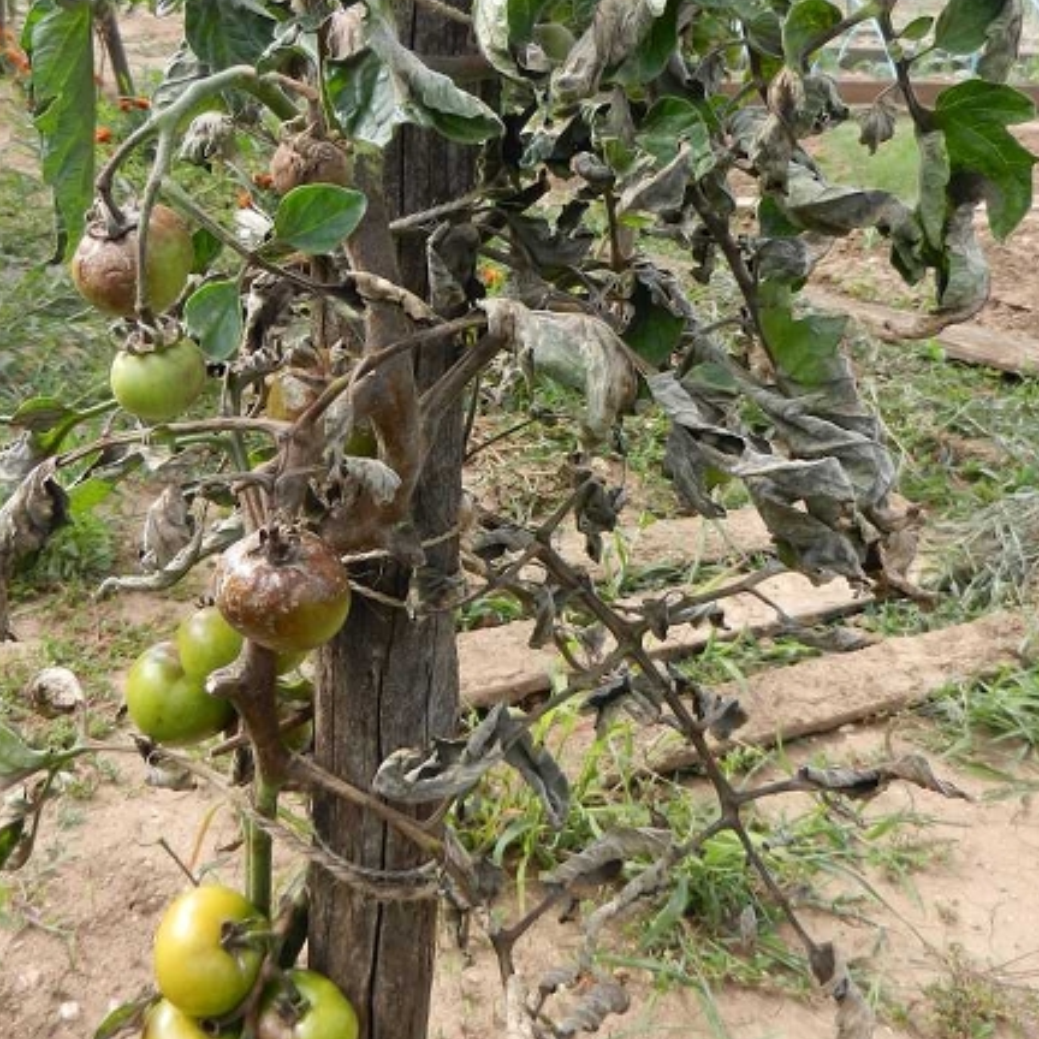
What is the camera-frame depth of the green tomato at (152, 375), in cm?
86.6
